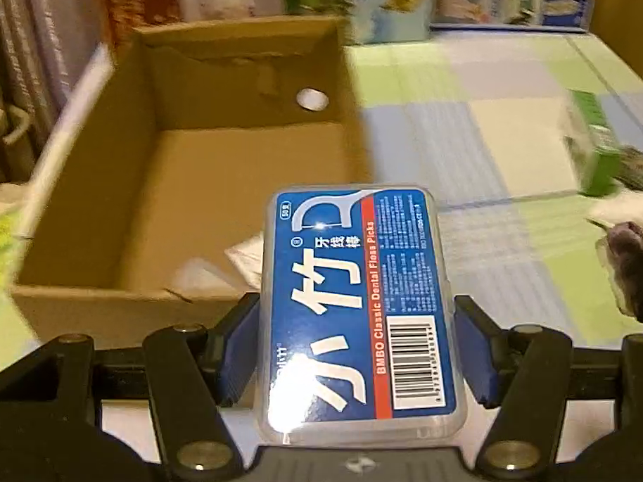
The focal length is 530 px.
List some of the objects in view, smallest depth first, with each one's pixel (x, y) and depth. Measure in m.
blue milk box: [358, 347]; 0.131 m
green small box: [594, 149]; 0.475 m
open cardboard box: [179, 159]; 0.529 m

